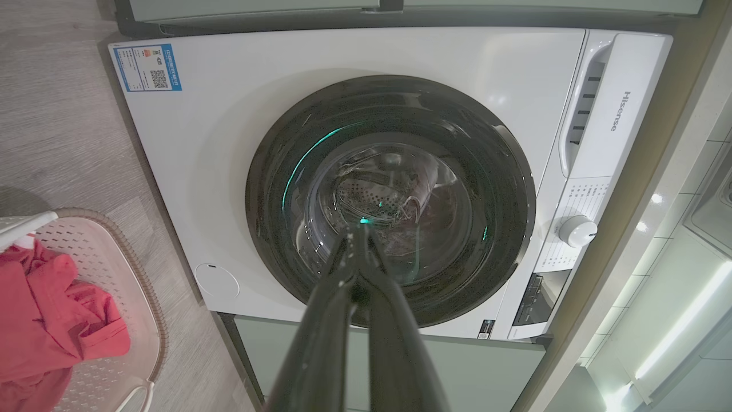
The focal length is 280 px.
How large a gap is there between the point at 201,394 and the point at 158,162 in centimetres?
65.2

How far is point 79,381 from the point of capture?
377mm

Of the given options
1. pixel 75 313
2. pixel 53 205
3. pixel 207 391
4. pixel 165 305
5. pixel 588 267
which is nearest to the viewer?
pixel 75 313

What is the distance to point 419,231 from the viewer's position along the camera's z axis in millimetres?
538

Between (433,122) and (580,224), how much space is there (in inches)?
11.95

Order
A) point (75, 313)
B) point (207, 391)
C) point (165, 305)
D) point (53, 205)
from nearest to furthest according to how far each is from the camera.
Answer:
point (75, 313), point (53, 205), point (165, 305), point (207, 391)

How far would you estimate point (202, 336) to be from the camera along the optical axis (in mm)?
767

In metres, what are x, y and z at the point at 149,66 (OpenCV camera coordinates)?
(-0.357, -0.250, 0.445)

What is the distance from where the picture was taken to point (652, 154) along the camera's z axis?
0.406m

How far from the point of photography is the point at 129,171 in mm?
531

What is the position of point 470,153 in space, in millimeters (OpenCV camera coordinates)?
(156, -95, 414)

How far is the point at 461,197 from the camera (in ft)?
1.557

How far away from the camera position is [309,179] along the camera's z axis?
19.20 inches

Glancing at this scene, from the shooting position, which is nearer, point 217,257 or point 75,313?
point 75,313

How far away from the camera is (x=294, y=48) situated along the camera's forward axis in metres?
0.398

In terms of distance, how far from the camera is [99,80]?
0.462m

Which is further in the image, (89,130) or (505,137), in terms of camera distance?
(89,130)

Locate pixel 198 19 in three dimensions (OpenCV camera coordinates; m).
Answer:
(-0.253, -0.300, 0.409)

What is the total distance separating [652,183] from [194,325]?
3.336 feet

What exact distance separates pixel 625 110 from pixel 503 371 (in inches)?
25.30

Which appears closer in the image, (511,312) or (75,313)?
(75,313)

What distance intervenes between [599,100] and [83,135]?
80.4cm

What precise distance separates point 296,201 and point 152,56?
1.075 ft
